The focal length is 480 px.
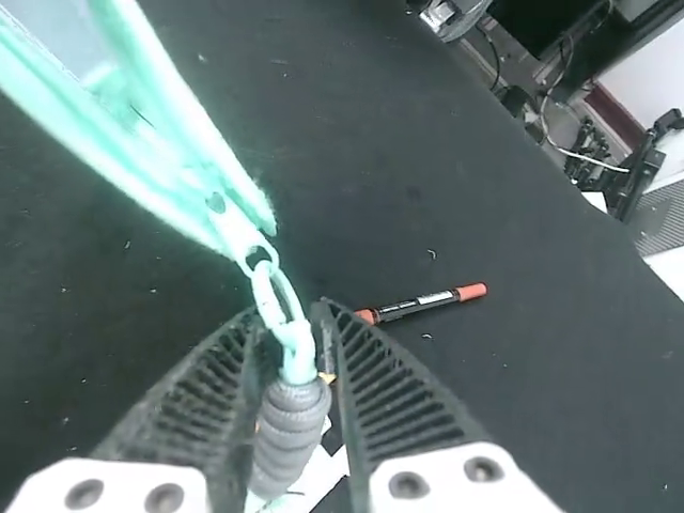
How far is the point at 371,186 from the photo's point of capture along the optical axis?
0.370 meters

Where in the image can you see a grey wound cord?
[289, 417]

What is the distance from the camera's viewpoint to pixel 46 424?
0.255 m

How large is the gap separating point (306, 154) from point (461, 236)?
5.43 inches

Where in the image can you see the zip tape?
[139, 139]

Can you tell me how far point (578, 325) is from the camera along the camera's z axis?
0.397 meters

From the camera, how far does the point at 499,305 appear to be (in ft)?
1.237

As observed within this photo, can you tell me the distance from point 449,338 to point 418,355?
0.030 meters

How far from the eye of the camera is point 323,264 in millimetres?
334

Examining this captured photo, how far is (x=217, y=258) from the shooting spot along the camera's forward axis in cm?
31.2

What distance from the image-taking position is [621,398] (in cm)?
39.0

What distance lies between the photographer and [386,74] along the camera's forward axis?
414mm

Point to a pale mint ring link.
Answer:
(267, 283)

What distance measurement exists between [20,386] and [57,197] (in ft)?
0.356

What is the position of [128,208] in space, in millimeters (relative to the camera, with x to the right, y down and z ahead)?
(-128, -26, 302)

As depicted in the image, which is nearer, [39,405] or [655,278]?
[39,405]

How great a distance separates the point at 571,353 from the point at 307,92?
0.292 m

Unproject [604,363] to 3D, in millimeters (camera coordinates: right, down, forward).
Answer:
(217, 91, 394)

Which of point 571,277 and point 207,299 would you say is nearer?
point 207,299

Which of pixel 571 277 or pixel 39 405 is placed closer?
pixel 39 405
